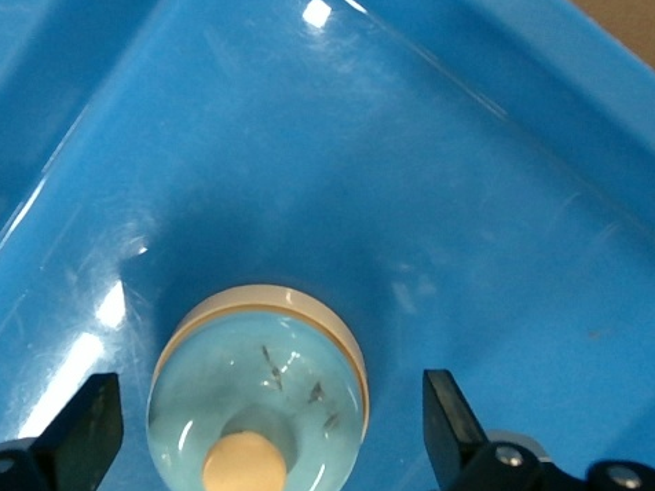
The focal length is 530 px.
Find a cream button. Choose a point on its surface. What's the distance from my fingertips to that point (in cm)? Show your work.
Where the fingertips would meet: pixel (270, 383), depth ≈ 16.4 cm
Cream button: pixel (245, 473), depth ≈ 12.5 cm
Ahead = object depth - fingertip depth = 12.5 - 16.4 = -3.9 cm
Right of the fingertips ≈ -0.3 cm
Down from the fingertips ≈ 0.7 cm
Distance = √(ahead² + right² + down²) = √((-3.9)² + (-0.3)² + 0.7²) = 4.0 cm
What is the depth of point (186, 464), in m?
0.13
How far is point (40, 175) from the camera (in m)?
0.16
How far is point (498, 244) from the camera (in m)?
0.16
